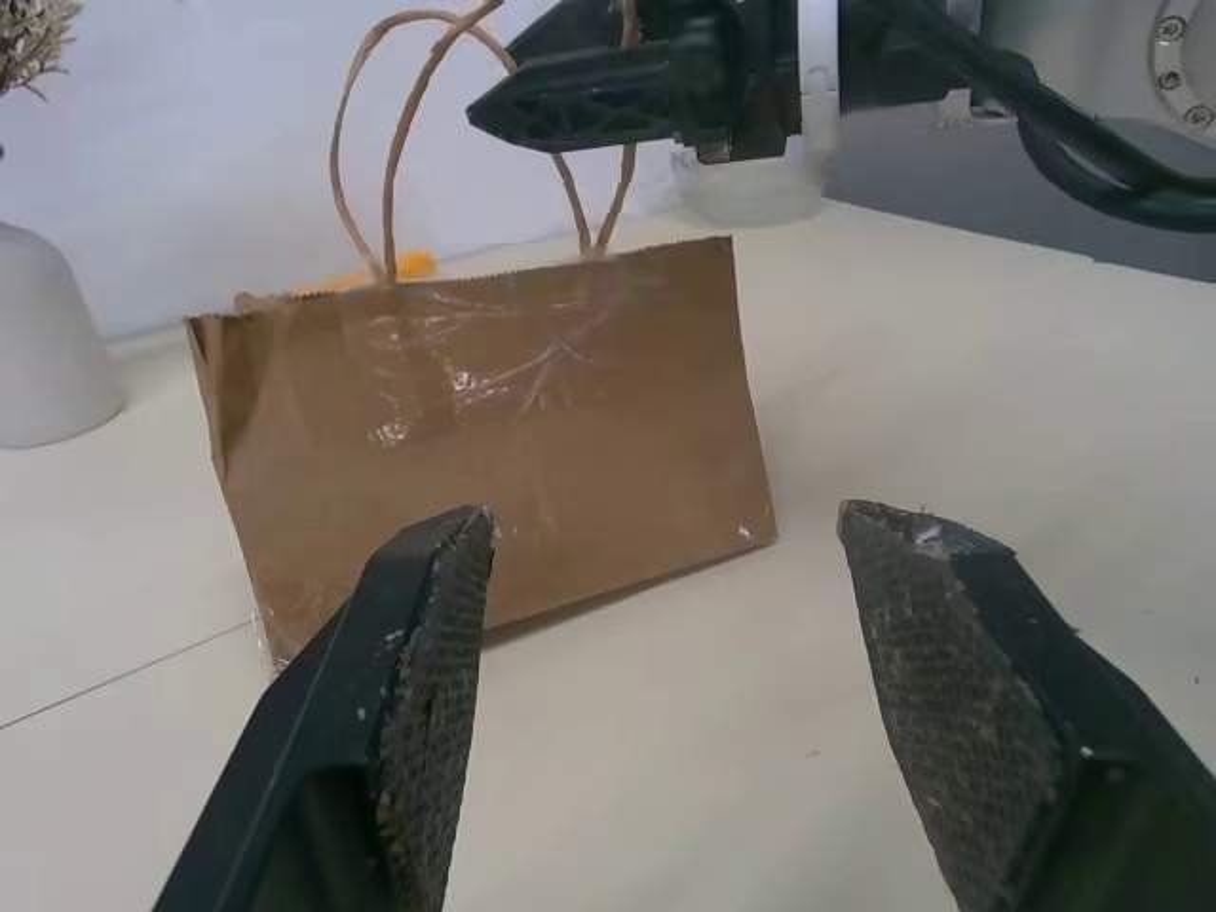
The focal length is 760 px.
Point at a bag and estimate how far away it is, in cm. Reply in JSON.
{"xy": [515, 436], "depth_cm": 27.0}
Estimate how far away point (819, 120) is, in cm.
20.2
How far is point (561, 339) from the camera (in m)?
0.271
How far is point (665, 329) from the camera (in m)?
0.283
